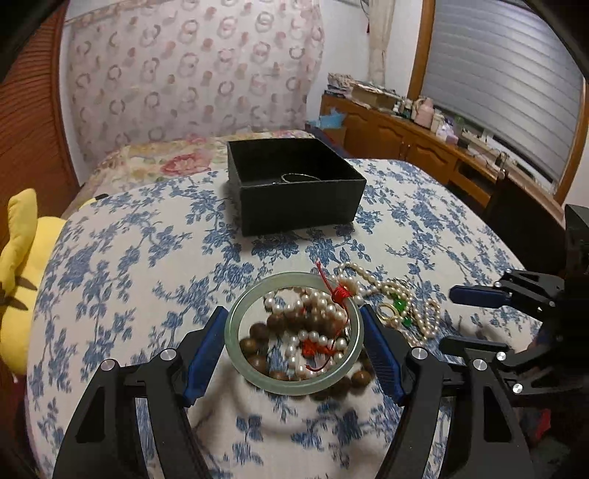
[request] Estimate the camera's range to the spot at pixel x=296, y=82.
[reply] 169.3 cm.
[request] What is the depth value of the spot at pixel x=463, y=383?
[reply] The spot at pixel x=463, y=383 sits about 5.6 cm away.
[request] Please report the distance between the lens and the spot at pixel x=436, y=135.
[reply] It's 116.4 cm away.
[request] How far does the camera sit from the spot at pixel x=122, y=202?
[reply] 24.6 cm, roughly.
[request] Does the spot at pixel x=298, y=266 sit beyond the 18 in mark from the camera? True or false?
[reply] False.
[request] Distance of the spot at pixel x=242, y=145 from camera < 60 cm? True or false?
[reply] True.
